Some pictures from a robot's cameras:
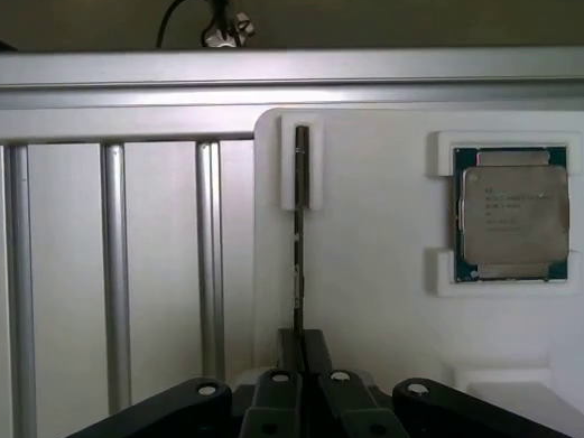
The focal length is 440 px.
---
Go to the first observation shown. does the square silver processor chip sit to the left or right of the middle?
Right.
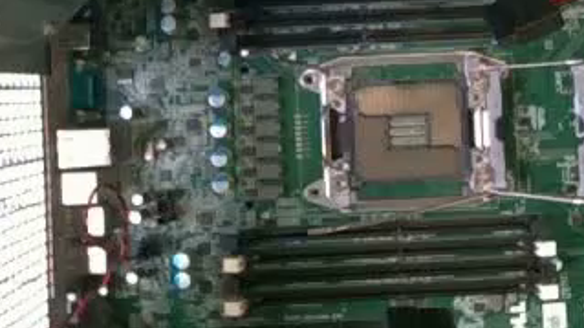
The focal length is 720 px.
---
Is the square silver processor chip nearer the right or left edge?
Right.
